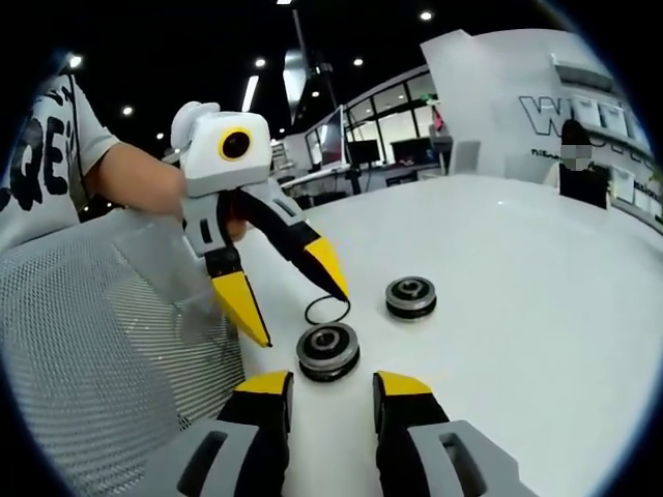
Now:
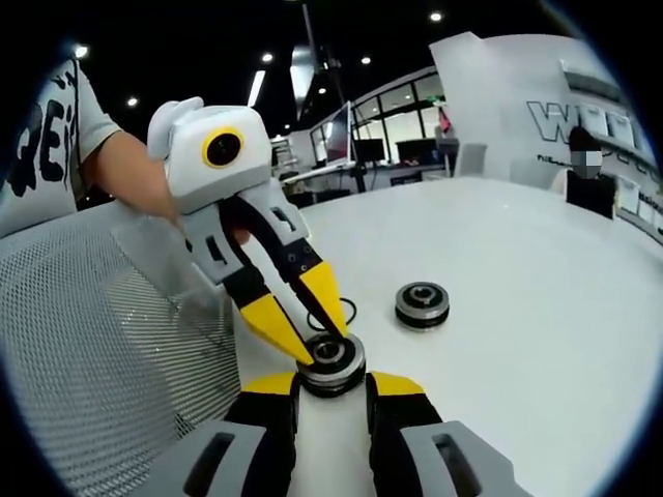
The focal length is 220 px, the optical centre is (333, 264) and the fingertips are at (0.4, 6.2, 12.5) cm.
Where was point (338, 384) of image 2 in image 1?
[334, 369]
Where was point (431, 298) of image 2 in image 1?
[418, 291]
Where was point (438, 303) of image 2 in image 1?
[425, 295]
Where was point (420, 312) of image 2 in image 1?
[408, 303]
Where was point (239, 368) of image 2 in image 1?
[245, 372]
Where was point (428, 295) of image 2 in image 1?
[415, 288]
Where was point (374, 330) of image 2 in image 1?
[367, 323]
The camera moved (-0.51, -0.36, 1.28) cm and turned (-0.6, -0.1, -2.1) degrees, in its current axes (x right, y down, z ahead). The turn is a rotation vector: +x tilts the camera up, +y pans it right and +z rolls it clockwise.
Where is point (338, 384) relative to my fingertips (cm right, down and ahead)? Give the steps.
Match in image 1: (334, 369)
Lens distortion: too large to triangulate
Depth by eye ≈ 10.8 cm
Right of the camera ≈ 0.3 cm
Down from the camera ≈ 6.6 cm
Offset = (right, down, depth) - fingertips = (0.3, 6.6, 10.8) - (0.4, 6.2, 12.5) = (-0.1, 0.4, -1.7) cm
Is that point where the fingertips would close? yes
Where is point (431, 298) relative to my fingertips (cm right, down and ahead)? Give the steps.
Match in image 1: (418, 291)
Lens distortion: too large to triangulate
Depth by eye ≈ 14.7 cm
Right of the camera ≈ 7.1 cm
Down from the camera ≈ 2.5 cm
Offset = (right, down, depth) - fingertips = (7.1, 2.5, 14.7) - (0.4, 6.2, 12.5) = (6.7, -3.7, 2.2) cm
Is that point where the fingertips would close? no
